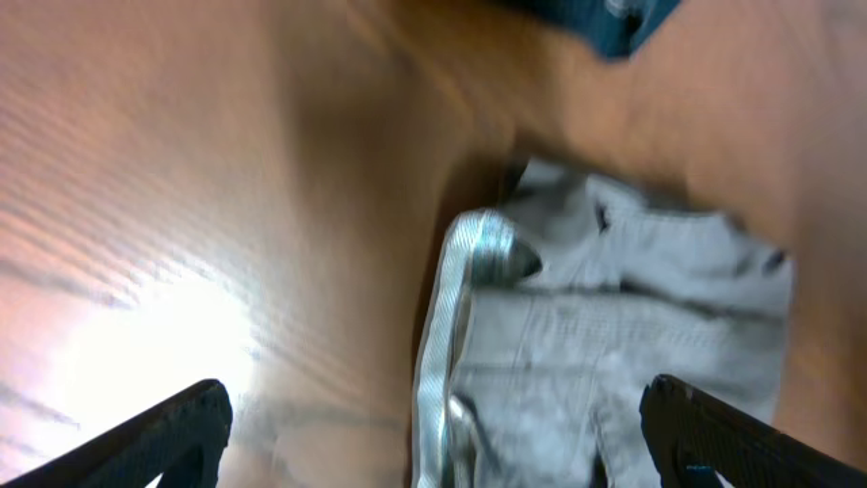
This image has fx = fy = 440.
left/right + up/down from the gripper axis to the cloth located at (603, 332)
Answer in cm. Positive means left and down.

-10.3, 9.6

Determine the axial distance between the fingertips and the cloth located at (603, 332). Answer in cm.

14.9

